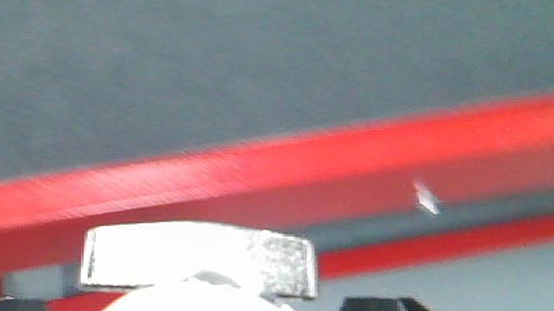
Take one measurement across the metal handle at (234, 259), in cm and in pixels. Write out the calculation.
True size ~ 4.2 cm
Edge pixels: (83, 253), (317, 263)
Size in pixels = sqrt((317 - 83)**2 + (263 - 253)**2) = 234 px
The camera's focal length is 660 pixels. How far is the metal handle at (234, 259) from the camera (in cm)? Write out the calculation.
Depth = focal length * true size / size in pixels = 660 * 4.2 / 234 = 11.8 cm
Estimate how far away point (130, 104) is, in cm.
42.6
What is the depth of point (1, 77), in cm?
47.3
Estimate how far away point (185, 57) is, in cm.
45.8
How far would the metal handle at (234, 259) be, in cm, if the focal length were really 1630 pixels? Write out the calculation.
Depth = focal length * true size / size in pixels = 1630 * 4.2 / 234 = 29.3 cm
